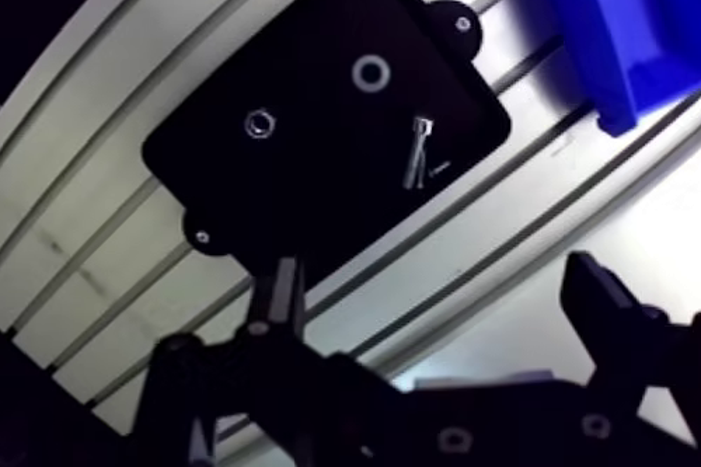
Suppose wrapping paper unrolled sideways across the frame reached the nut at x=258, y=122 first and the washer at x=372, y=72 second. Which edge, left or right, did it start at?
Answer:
left
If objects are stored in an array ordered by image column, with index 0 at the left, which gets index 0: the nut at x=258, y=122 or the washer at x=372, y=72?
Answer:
the nut
